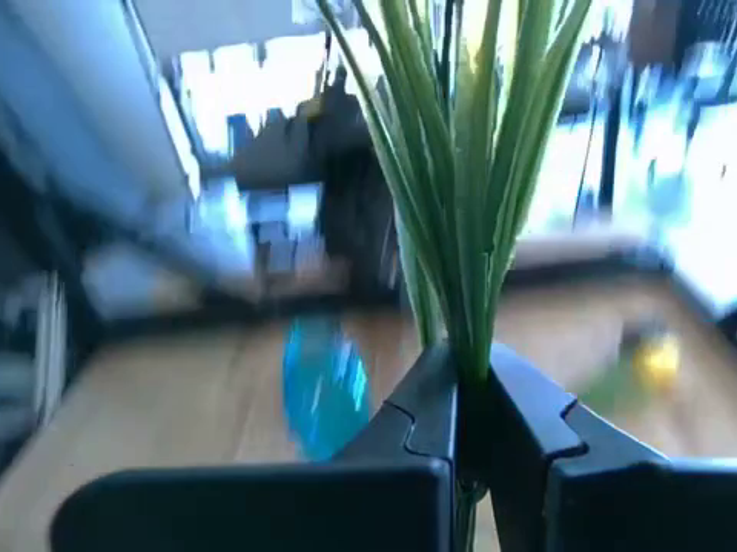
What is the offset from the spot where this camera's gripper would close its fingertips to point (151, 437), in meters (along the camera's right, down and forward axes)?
(-0.244, 0.148, 0.430)

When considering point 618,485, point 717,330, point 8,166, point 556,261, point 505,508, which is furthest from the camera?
point 556,261

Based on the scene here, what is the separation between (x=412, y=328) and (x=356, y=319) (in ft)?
0.250

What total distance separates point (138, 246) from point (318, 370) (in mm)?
364

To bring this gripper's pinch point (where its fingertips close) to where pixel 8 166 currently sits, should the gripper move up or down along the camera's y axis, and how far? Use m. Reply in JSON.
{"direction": "up", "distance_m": 0.132}

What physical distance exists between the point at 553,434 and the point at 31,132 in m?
0.653

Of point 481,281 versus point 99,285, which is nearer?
point 481,281

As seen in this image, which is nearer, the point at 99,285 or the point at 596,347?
the point at 596,347

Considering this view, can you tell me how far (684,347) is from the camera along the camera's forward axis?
1.624 feet

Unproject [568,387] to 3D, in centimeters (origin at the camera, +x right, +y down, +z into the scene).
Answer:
(20.3, 11.3, 48.3)

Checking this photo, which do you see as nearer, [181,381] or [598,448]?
[598,448]

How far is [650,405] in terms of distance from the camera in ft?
1.449

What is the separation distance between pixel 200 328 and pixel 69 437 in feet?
0.627

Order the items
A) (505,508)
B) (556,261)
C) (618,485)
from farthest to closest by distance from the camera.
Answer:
1. (556,261)
2. (505,508)
3. (618,485)

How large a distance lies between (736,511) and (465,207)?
0.062 metres

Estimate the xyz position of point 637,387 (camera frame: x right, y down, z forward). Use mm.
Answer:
(266, 110, 462)

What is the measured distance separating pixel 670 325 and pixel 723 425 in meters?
0.146

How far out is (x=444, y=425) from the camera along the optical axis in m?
0.067

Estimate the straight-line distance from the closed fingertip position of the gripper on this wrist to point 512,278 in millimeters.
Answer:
565

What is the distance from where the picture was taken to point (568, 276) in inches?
24.84

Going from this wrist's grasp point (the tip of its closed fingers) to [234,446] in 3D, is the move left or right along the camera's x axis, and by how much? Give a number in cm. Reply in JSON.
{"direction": "left", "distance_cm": 15.3}

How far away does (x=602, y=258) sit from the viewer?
0.643 metres

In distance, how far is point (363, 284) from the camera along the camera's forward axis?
2.072 ft

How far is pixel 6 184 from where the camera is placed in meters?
0.563

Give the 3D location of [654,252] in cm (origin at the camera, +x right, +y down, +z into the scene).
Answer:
(38.4, -3.2, 62.6)

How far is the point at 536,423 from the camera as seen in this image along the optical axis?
0.215ft

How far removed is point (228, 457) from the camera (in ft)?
1.621
